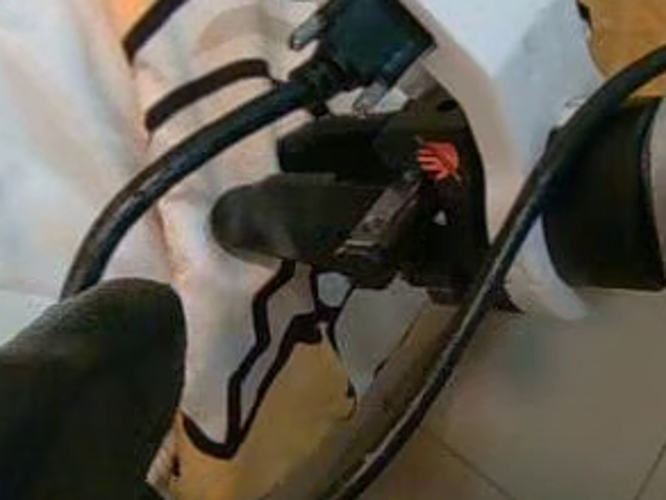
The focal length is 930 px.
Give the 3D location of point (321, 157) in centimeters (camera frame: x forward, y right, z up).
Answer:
(26.8, -0.3, 2.6)

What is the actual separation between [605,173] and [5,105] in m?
0.163

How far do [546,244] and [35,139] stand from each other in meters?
0.145

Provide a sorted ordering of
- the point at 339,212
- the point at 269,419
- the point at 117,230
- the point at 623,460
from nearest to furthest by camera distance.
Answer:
the point at 117,230 < the point at 339,212 < the point at 269,419 < the point at 623,460

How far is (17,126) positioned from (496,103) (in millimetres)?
140

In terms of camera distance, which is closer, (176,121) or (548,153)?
(548,153)

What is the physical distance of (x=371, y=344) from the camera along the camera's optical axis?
341mm

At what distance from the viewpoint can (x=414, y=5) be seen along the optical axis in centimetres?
18.5

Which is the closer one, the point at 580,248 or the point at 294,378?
the point at 580,248

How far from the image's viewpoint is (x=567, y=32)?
20.8 cm

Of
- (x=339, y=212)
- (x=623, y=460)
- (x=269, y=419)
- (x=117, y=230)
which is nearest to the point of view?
(x=117, y=230)

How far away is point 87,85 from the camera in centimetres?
27.1

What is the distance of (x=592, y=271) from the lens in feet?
0.700

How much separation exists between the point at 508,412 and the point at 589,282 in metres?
0.687

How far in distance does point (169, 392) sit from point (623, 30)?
37.7cm

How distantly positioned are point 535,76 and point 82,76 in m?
0.136

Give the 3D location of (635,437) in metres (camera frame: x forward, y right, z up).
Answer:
(0.890, 0.294, -0.183)

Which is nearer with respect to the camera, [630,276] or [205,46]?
[630,276]

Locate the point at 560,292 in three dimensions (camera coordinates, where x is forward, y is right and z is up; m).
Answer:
(0.220, 0.055, -0.010)

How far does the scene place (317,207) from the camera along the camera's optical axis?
0.247 meters

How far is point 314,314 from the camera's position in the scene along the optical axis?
12.04 inches

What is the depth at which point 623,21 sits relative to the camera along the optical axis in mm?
422

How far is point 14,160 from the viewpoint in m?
0.262
